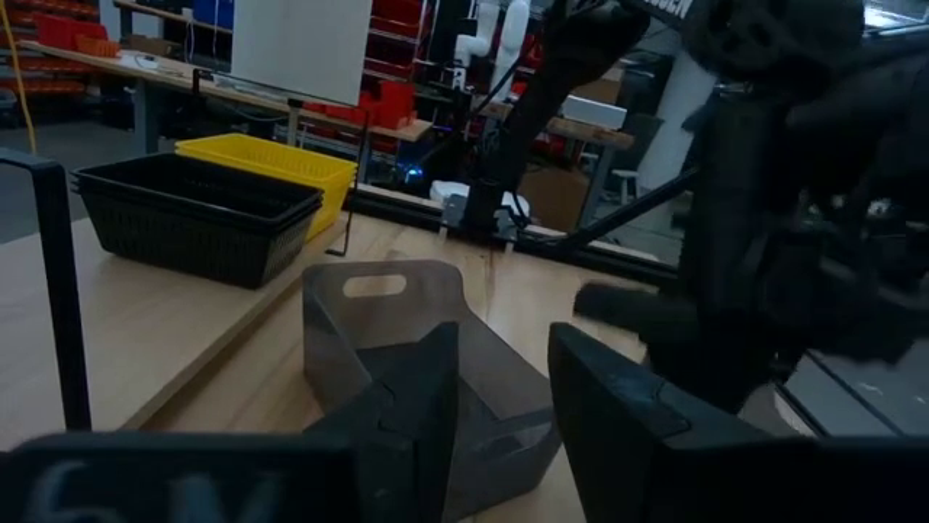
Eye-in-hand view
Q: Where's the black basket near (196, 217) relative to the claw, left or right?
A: left
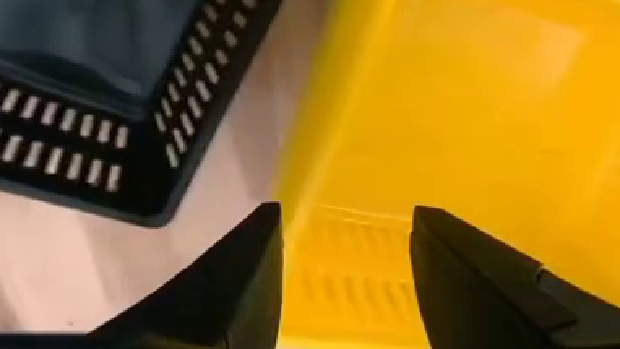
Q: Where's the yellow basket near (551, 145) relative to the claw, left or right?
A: right
